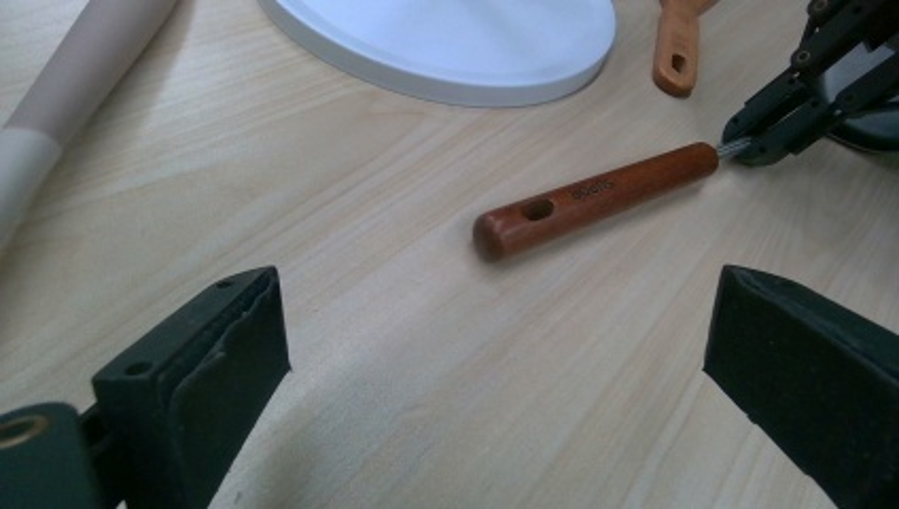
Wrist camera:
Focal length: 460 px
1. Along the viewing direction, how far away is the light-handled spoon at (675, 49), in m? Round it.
Maybe 0.27m.
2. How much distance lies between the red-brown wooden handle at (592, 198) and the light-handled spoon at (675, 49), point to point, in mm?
About 160mm.
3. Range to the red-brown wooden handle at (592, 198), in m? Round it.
The red-brown wooden handle at (592, 198) sits about 0.17m away.
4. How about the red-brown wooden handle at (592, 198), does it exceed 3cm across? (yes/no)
no
